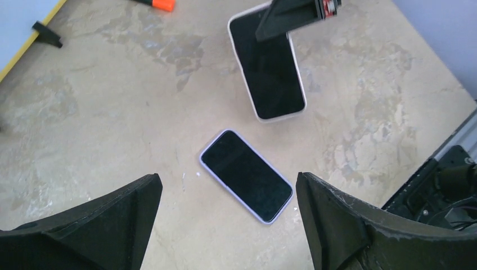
From the end effector fingertips to the phone case seen at <255, 215> it is 233 millimeters.
